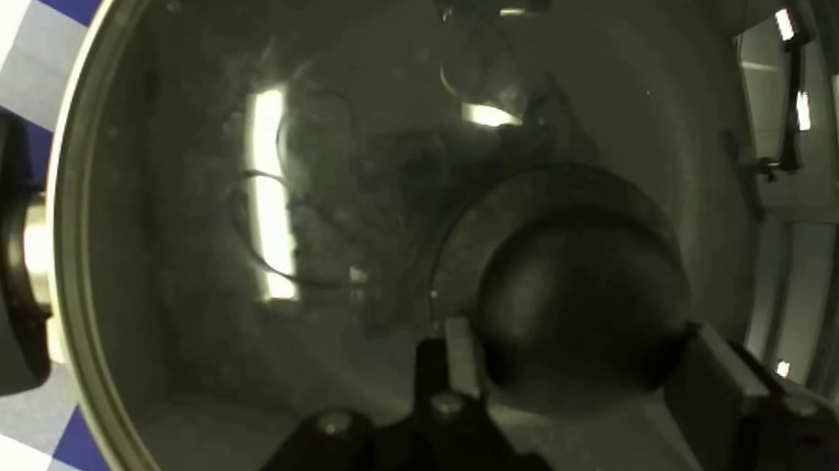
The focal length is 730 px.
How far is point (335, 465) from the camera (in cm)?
10.8
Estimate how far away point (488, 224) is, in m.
0.170
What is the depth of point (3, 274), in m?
0.198
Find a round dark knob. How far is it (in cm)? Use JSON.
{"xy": [582, 288], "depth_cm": 15.4}
